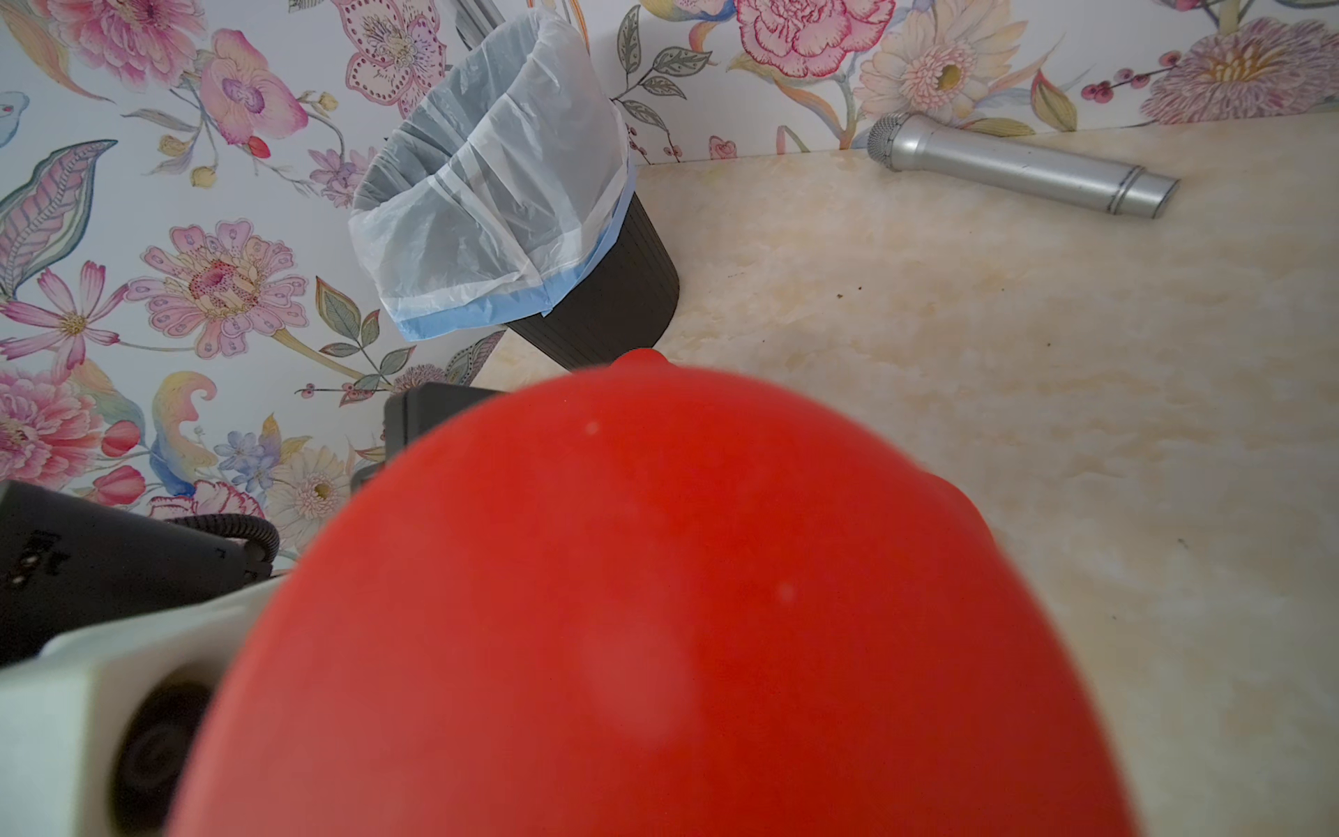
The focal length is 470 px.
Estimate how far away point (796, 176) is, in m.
0.551
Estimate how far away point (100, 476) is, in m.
0.516
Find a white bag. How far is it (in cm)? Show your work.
Position in the image: (490, 190)
Opposite edges: (352, 240), (617, 108)
Apparent size = √((617 - 352)² + (240 - 108)²) = 296 px
Real size ≈ 23.2 cm
Depth = focal length · real size / apparent size = 470 · 23.2 / 296 = 36.8 cm
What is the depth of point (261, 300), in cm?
57.5
